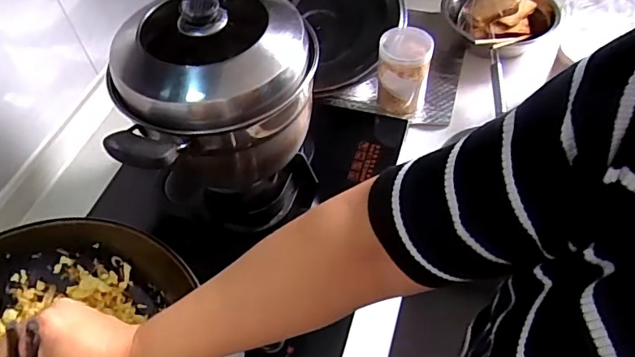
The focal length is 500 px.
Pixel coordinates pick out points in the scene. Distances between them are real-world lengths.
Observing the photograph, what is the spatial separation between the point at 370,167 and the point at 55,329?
1.927 ft

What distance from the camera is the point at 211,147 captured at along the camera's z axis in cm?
64.2

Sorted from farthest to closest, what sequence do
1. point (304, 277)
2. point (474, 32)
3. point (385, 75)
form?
point (474, 32)
point (385, 75)
point (304, 277)

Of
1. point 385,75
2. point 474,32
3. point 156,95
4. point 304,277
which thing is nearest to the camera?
point 304,277

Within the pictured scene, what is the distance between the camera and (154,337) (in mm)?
387

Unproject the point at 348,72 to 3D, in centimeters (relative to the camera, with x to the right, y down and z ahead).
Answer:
(6.4, -21.8, 102.7)

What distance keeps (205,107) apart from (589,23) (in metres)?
0.946

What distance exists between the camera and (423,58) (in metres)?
0.882

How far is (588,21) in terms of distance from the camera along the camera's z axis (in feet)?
3.657

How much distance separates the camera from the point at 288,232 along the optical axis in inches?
15.66

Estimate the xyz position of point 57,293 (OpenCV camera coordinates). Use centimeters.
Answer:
(-32.0, 14.1, 61.3)

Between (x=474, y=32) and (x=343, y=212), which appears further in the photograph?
(x=474, y=32)

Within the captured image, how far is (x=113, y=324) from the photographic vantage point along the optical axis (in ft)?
1.344

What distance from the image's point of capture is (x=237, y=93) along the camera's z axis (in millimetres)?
585

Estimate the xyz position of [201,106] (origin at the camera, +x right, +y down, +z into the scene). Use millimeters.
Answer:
(-136, -84, 584)

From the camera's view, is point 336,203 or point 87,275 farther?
point 87,275

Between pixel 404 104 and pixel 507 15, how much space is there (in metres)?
0.305

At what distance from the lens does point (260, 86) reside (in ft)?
1.950

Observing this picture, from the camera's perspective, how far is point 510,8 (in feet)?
3.335

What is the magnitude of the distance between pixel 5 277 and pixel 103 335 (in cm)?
29.5

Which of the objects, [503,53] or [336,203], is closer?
[336,203]

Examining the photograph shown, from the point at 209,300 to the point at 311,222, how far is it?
0.100 m

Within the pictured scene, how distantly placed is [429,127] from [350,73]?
208mm
